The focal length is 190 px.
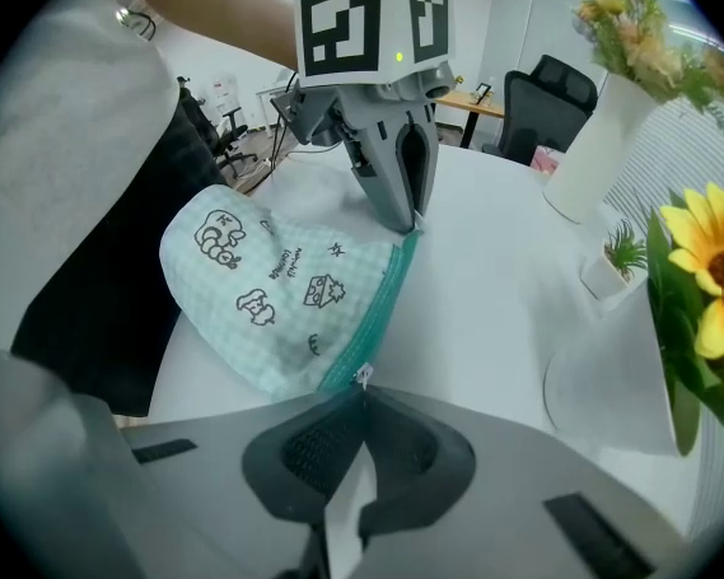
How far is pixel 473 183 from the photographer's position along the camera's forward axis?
0.241 meters

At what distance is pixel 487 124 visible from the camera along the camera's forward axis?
1.788 metres

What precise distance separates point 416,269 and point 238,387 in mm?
177

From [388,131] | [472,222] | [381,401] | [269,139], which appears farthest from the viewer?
[269,139]

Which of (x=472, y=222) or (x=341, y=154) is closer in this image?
(x=472, y=222)

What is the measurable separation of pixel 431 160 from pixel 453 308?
0.134 metres

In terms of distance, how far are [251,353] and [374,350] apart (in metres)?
0.080

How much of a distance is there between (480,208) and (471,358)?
0.637 ft

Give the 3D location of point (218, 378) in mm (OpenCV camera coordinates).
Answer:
(-114, 70, 125)

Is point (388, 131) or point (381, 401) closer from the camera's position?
point (381, 401)

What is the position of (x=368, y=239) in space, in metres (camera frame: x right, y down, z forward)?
(0.006, -0.050, 0.188)

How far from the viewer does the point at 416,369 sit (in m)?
0.127

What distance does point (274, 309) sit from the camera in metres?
0.109

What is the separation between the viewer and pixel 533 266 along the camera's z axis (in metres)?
0.167

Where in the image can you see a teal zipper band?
[381,306]

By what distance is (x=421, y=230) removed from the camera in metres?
0.177

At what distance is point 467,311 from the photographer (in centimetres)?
14.7

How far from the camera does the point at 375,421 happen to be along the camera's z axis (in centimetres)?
9.2
